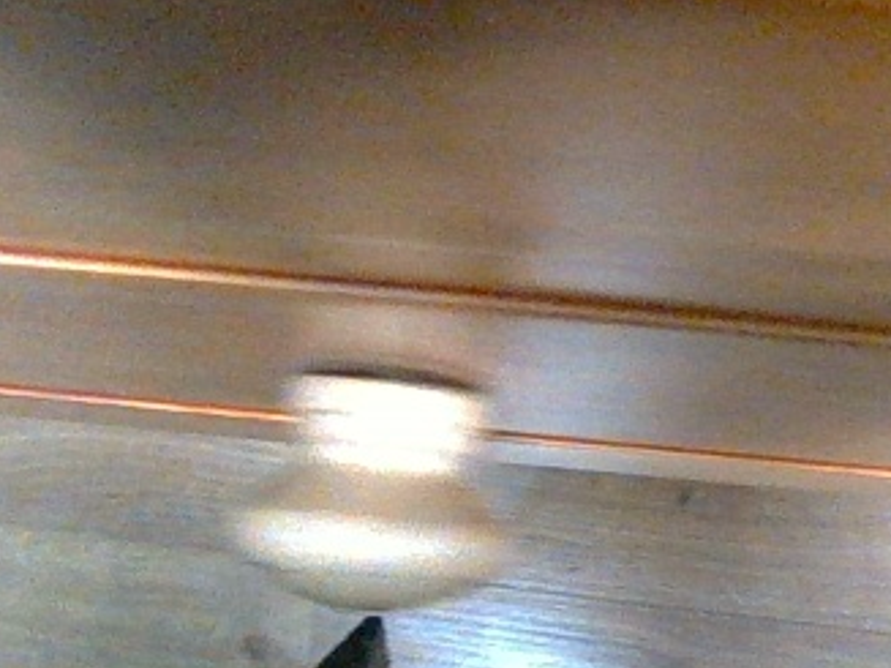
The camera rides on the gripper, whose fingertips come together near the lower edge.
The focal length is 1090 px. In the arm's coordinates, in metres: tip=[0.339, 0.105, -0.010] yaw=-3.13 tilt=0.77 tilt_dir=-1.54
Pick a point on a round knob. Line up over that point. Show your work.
Round knob: at (377, 492)
Where the gripper would land: (599, 666)
Gap right in the image ≈ -0.024 m
Gap up in the image ≈ 0.013 m
Image right, in the arm's axes = (cos(yaw), sin(yaw)) = (cos(-3.13), sin(-3.13)) = (-1.000, -0.012)
Image up, in the arm's axes = (-sin(yaw), cos(yaw)) = (0.012, -1.000)
Move = gap right * image right + gap up * image up = -0.024 * (-1.000, -0.012) + 0.013 * (0.012, -1.000) = (0.024, -0.013) m
New position = tip + move = (0.339, 0.105) + (0.024, -0.013) = (0.363, 0.092) m
Length of the move = sqrt(0.024^2 + (-0.013)^2) = 0.027 m
Already lined up (within 0.02 m)? 0.027 >= 0.02, so no
